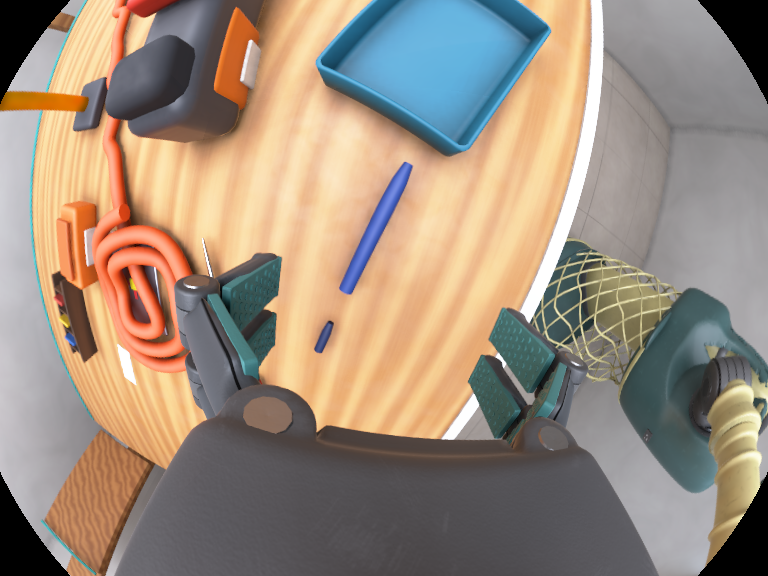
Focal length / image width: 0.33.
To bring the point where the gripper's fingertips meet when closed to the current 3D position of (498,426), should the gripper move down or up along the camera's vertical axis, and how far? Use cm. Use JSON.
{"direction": "down", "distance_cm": 4.4}

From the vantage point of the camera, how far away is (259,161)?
230 mm

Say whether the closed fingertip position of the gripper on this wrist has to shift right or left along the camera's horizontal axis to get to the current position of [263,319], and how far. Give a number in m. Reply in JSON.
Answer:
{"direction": "left", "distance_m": 0.058}

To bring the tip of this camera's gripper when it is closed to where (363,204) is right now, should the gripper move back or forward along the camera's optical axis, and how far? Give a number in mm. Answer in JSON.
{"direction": "forward", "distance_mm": 127}

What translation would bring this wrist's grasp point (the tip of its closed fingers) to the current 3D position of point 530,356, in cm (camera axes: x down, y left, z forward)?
(0.9, -6.1, -3.4)

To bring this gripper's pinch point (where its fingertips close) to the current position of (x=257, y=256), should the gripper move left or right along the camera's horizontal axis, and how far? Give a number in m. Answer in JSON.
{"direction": "left", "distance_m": 0.057}

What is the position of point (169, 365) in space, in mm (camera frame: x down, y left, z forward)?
(123, 340, 294)

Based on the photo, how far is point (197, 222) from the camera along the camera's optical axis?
247mm

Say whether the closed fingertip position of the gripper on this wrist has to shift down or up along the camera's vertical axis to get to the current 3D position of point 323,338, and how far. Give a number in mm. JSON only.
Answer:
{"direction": "down", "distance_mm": 40}

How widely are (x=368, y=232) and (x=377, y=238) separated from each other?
0.01 m

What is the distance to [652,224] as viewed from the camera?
104.8cm

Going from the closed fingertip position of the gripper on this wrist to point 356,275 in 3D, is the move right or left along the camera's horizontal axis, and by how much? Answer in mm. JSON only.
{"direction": "left", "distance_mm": 30}

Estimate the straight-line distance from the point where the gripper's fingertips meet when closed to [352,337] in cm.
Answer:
19.4

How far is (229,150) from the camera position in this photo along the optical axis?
0.22m

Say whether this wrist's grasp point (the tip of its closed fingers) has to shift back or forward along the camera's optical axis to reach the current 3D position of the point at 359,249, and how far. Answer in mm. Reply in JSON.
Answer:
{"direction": "forward", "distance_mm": 130}

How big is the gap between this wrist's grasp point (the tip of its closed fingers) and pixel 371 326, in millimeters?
183

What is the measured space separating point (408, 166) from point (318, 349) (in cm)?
23.1

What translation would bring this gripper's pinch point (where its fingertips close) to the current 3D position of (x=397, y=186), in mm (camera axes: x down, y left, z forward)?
(-118, -12, 106)

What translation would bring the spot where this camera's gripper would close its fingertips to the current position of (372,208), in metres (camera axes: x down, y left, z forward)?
(-0.103, 0.013, 0.129)
